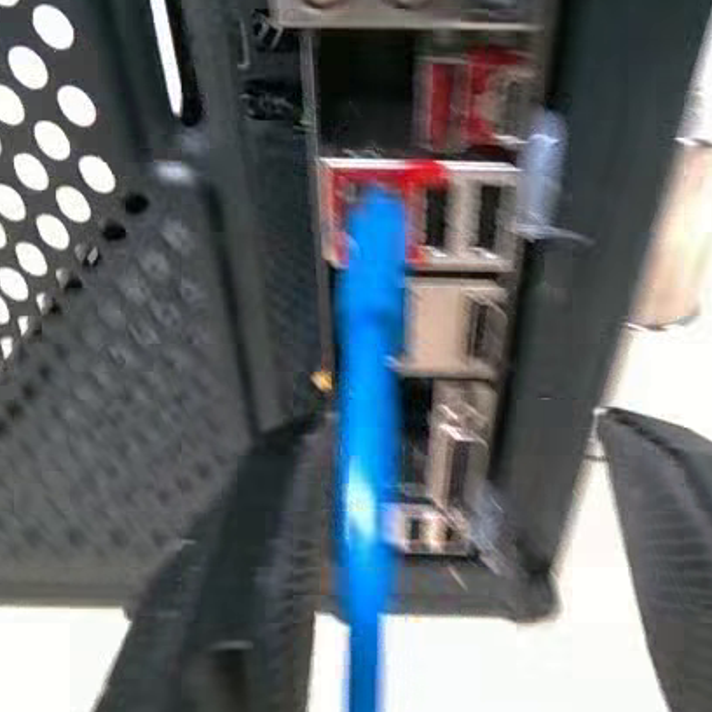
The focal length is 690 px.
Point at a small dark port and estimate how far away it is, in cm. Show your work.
Location: (437, 196)
Endpoints: (436, 189), (436, 248)
Apparent size = 248 − 189 = 59 px
Physical size ≈ 1.1 cm
Distance from the camera = focal length × physical size / apparent size = 690 × 1.1 / 59 = 12.9 cm
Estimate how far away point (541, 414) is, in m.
0.154
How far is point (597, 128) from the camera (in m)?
0.113
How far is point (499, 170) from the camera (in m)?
0.118
